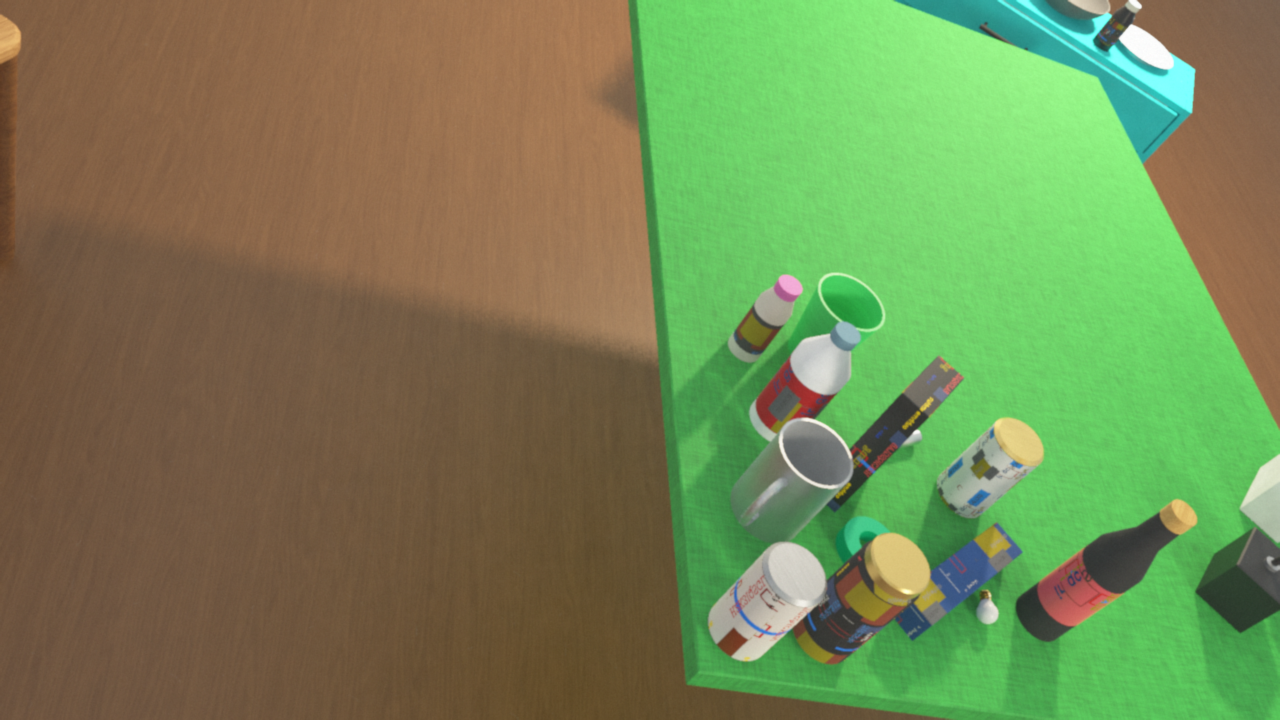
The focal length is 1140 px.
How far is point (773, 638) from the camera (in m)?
1.059
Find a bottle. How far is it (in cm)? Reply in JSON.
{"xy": [806, 380], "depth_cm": 122.5}
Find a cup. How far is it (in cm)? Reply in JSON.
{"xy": [844, 305], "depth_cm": 140.7}
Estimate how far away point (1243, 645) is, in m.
1.406
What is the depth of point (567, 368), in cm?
226.1
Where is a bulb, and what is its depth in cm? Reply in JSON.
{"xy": [986, 608], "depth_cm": 124.1}
